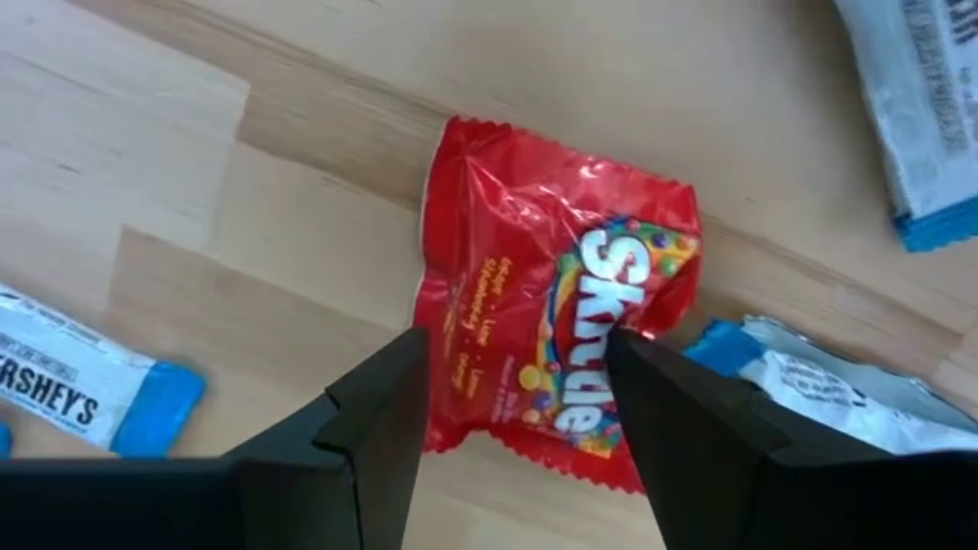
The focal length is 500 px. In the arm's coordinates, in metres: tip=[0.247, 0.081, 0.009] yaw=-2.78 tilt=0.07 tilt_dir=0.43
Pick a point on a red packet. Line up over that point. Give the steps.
Red packet: pixel (561, 231)
Spot straight below the gripper: (534, 356)
Offset right in the image ≈ 0.005 m
Offset up in the image ≈ 0.027 m
Image right, in the arm's axes = (cos(yaw), sin(yaw)) = (cos(-2.78), sin(-2.78)) = (-0.935, -0.354)
Image up, in the arm's axes = (-sin(yaw), cos(yaw)) = (0.354, -0.935)
Move = offset right × image right + offset up × image up = 0.005 × (-0.935, -0.354) + 0.027 × (0.354, -0.935) = (0.005, -0.027) m
New position = tip + move = (0.247, 0.081) + (0.005, -0.027) = (0.252, 0.054) m
Length of the move = √(0.005² + (-0.027)²) = 0.027 m
Lined up to begin with (within 0.02 m)? 0.027 ≥ 0.02, so no
